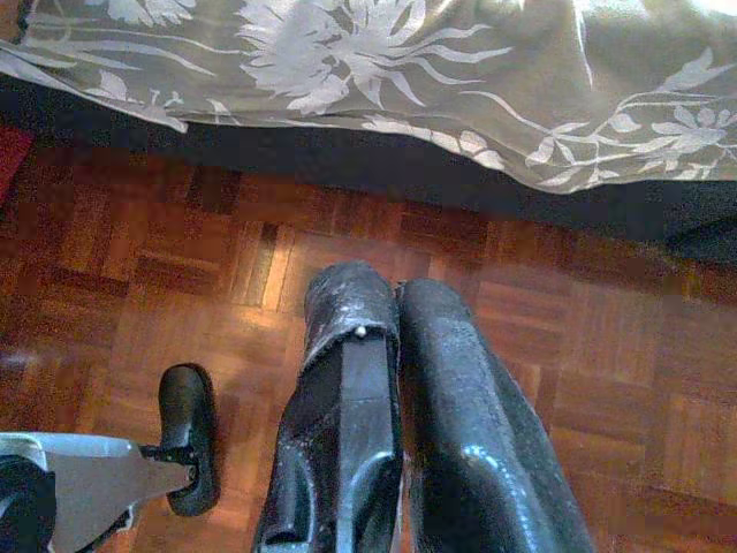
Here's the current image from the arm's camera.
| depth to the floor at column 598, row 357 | 69 centimetres |
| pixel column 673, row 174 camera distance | 42 centimetres |
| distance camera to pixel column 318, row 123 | 48 centimetres |
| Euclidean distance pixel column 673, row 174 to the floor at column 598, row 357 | 35 centimetres |
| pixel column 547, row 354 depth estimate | 69 centimetres |
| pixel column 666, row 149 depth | 39 centimetres |
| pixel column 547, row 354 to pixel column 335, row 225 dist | 38 centimetres |
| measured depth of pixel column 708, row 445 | 68 centimetres |
